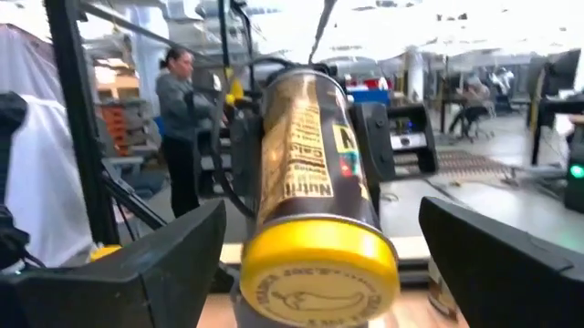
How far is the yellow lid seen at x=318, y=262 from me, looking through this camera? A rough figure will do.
8 centimetres or so.
